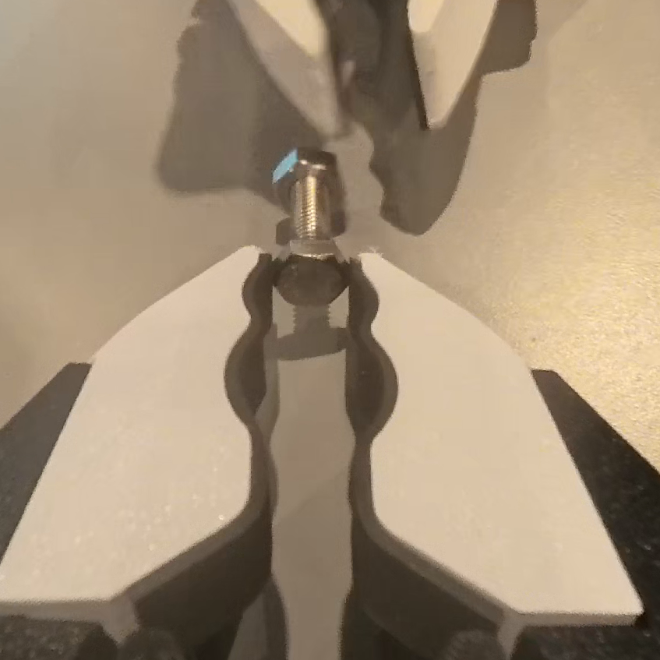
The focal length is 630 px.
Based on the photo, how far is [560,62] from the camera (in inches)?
6.84

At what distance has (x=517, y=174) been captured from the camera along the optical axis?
16.5cm

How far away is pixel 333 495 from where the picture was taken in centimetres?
14.6

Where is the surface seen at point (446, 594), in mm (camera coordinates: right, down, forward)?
(12, 28, 68)

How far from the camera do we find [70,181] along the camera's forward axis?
0.646 feet

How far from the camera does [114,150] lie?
0.648 feet

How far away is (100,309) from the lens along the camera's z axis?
177 millimetres

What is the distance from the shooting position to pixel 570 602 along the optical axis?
0.066 metres

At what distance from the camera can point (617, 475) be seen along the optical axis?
8.0 cm

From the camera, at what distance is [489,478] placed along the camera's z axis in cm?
7.9
